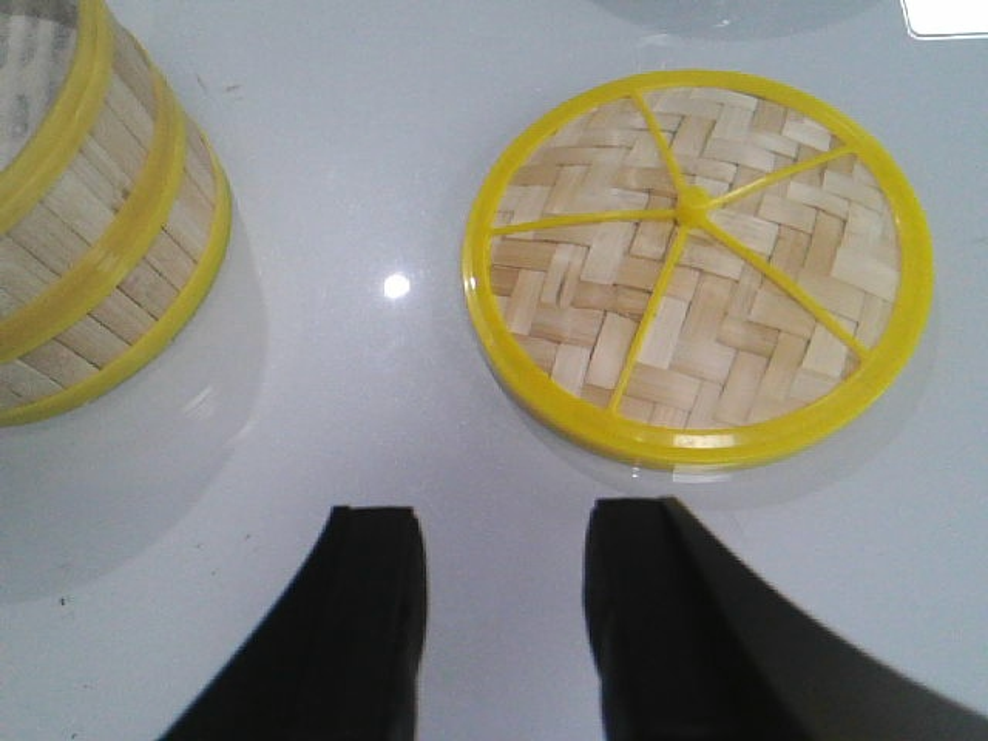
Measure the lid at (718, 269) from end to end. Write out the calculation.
True size: about 21.4 cm
Edge pixels: (463, 269), (931, 269)
Apparent size = 931 - 463 = 468 px
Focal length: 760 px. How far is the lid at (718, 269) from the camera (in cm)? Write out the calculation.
Depth = focal length * true size / apparent size = 760 * 21.4 / 468 = 34.8 cm
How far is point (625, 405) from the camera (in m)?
0.331
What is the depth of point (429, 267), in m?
0.399
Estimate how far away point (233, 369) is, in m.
0.386
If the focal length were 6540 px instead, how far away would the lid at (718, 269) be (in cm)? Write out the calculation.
Depth = focal length * true size / apparent size = 6540 * 21.4 / 468 = 299.1 cm
